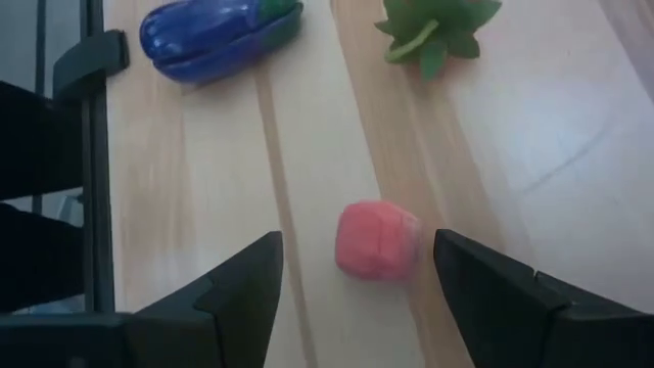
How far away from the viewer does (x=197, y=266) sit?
0.151m

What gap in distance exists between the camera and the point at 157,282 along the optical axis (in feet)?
0.515

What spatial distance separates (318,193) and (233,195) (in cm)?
4.1

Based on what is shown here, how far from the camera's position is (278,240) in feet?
0.327

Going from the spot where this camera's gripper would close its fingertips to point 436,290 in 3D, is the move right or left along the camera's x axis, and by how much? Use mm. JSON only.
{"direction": "right", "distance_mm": 27}

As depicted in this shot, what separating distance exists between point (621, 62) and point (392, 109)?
2.97 inches

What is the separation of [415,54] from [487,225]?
6.4cm

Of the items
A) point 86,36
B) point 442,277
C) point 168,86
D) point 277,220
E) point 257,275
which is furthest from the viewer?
point 86,36

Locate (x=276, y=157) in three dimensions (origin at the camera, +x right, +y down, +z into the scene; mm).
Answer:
(-23, -13, 146)

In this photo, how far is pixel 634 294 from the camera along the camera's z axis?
0.318 feet

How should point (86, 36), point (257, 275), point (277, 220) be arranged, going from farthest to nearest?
1. point (86, 36)
2. point (277, 220)
3. point (257, 275)

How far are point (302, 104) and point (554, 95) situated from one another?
95mm

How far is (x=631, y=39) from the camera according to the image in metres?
0.109

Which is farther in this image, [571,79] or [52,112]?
[52,112]

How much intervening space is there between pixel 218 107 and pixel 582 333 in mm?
158

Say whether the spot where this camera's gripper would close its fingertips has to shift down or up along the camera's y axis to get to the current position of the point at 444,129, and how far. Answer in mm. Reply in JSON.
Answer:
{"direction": "up", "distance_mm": 40}

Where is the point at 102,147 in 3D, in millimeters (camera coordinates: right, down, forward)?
(-128, -22, 187)

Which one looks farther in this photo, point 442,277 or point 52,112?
point 52,112

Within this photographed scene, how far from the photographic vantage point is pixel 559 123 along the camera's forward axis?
11.1 cm

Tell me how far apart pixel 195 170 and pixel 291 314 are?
0.082 m

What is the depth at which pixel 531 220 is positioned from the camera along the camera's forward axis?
10.9 cm

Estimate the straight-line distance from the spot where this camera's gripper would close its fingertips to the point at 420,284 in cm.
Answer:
2.8

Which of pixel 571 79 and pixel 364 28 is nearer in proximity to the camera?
pixel 571 79

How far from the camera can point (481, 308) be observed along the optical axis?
7.9cm

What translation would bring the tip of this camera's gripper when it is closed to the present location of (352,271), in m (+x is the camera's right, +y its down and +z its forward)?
(-0.003, 0.009, 0.000)

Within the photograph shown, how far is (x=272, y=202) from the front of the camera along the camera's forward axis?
143mm

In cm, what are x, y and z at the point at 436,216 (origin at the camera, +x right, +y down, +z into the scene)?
(3.9, 1.1, 12.0)
